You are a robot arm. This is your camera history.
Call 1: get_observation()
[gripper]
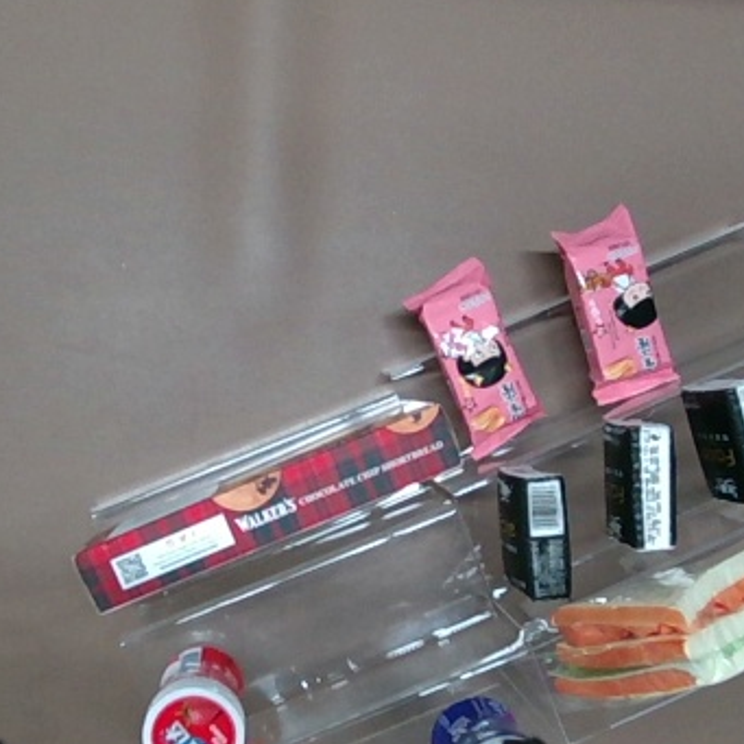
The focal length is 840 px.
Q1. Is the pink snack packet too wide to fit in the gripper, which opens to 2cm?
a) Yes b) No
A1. a) Yes

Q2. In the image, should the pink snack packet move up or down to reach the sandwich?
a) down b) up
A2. a) down

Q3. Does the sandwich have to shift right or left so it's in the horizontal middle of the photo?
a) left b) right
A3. a) left

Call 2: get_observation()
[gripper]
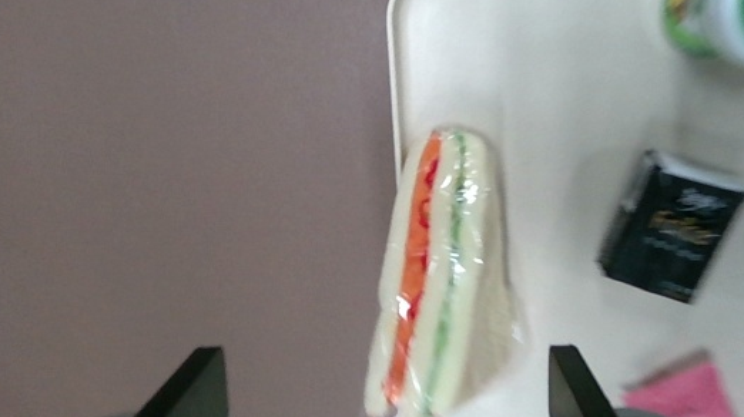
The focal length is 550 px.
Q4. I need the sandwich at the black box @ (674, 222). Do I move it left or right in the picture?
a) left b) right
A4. b) right

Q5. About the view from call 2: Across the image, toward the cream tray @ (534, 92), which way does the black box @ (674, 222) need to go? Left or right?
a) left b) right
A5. a) left

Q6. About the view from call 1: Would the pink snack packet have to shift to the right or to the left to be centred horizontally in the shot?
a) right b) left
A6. b) left

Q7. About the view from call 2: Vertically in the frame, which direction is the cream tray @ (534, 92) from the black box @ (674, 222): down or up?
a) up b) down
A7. a) up

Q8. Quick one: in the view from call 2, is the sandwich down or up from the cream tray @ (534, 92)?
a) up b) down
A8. b) down

